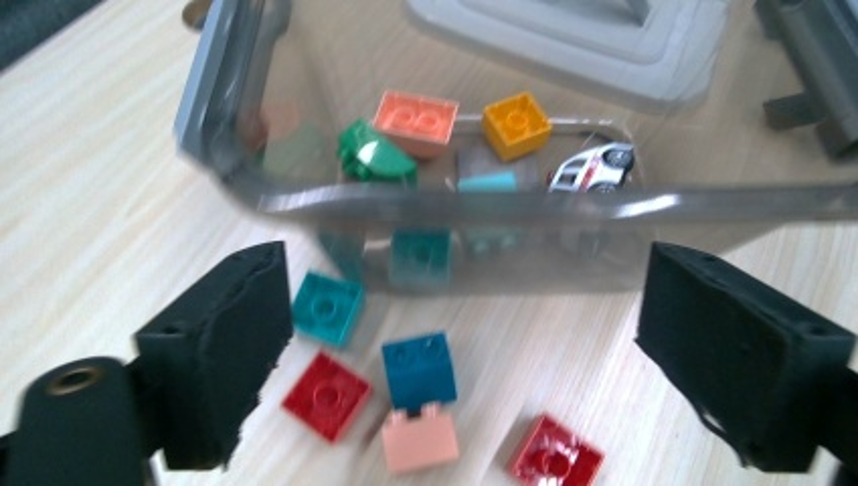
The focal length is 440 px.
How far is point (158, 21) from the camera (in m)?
0.350
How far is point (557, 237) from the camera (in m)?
0.180
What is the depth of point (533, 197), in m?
0.130
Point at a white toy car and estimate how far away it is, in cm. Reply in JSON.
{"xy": [593, 173], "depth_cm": 23.7}
